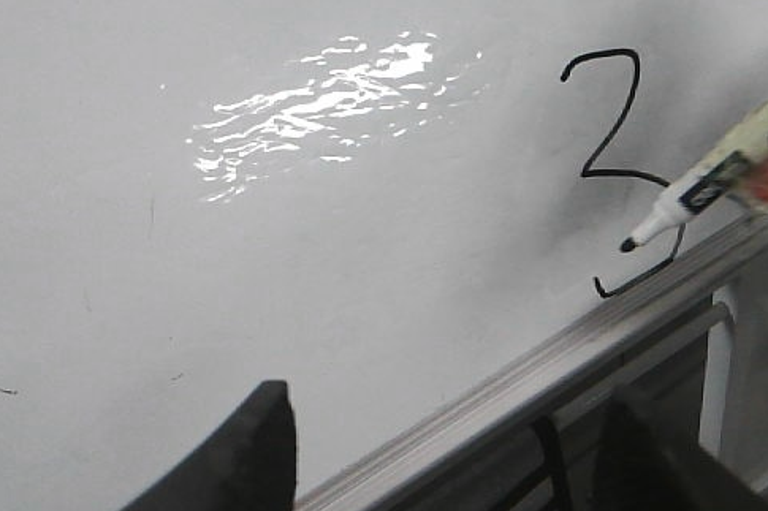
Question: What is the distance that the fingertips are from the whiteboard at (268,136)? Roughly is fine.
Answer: 20 centimeters.

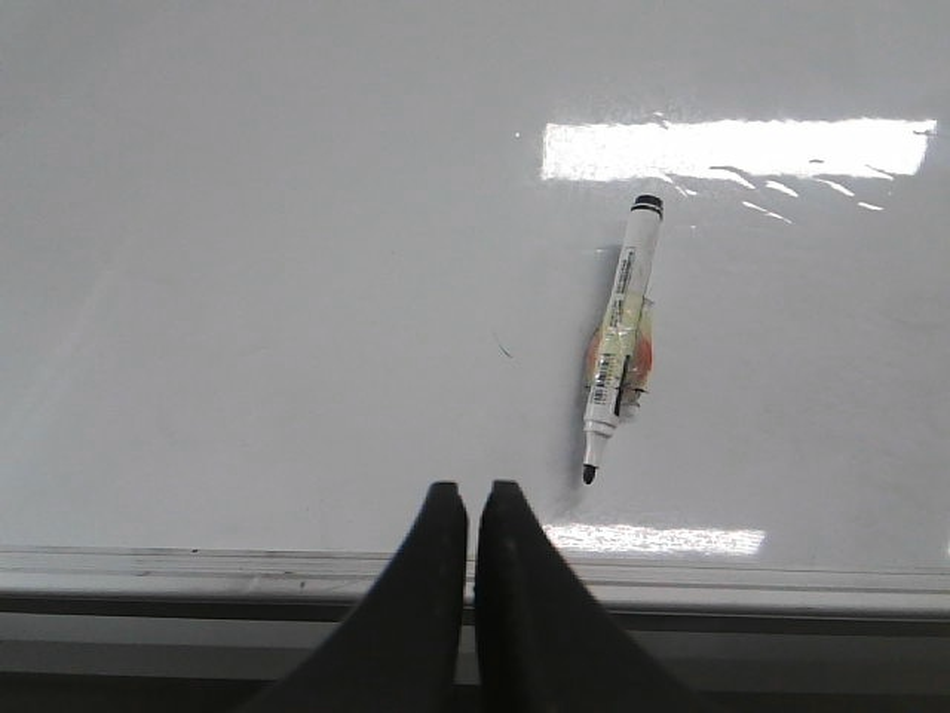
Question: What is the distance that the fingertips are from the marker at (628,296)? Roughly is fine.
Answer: 23 centimeters.

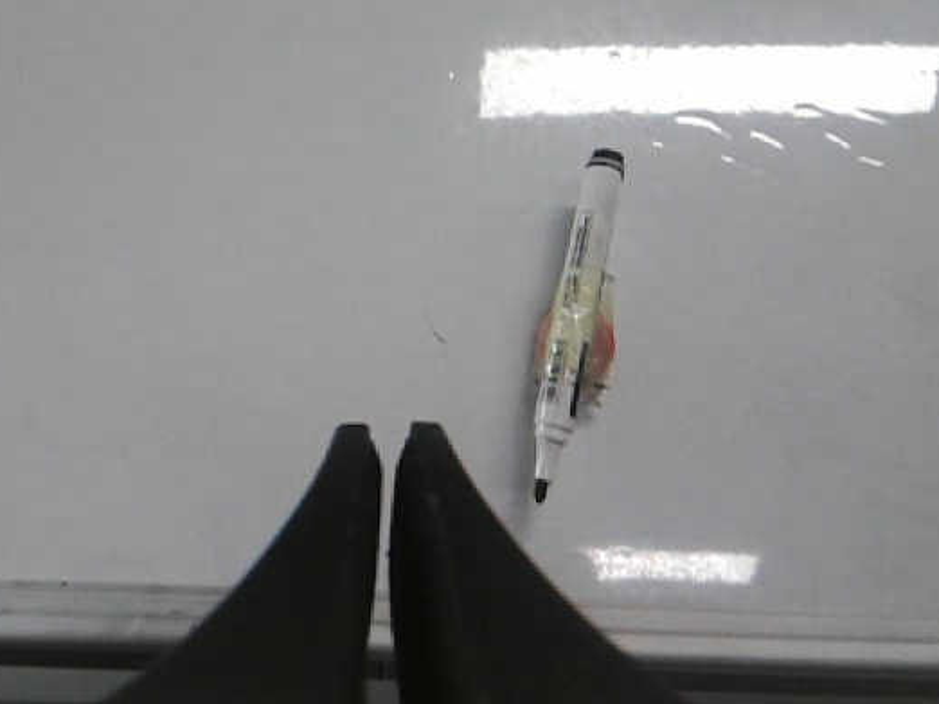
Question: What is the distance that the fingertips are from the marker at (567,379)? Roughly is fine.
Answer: 22 centimeters.

